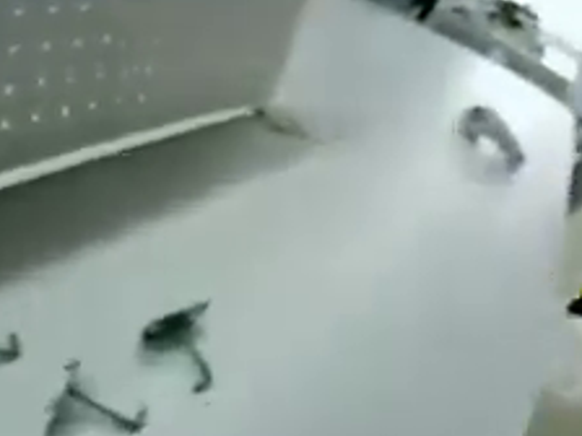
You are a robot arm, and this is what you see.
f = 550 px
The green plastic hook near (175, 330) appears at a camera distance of 0.305 m.
